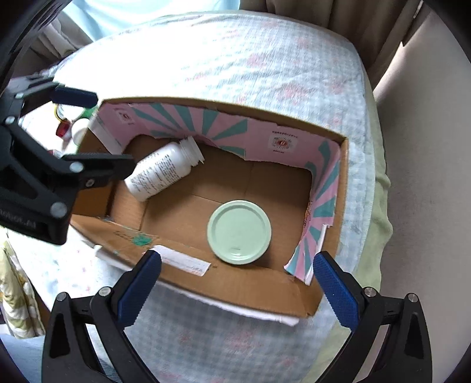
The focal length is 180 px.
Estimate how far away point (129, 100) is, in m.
0.16
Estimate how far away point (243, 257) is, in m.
0.17
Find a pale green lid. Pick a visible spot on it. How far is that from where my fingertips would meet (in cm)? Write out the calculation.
Where the fingertips would meet: pixel (237, 249), depth ≈ 12.9 cm
Pale green lid: pixel (239, 232), depth ≈ 17.2 cm
Ahead = object depth - fingertip depth = 17.2 - 12.9 = 4.3 cm
Right of the fingertips ≈ 0.2 cm
Down from the fingertips ≈ -0.5 cm
Distance = √(ahead² + right² + down²) = √(4.3² + 0.2² + (-0.5)²) = 4.3 cm
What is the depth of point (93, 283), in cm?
22.2
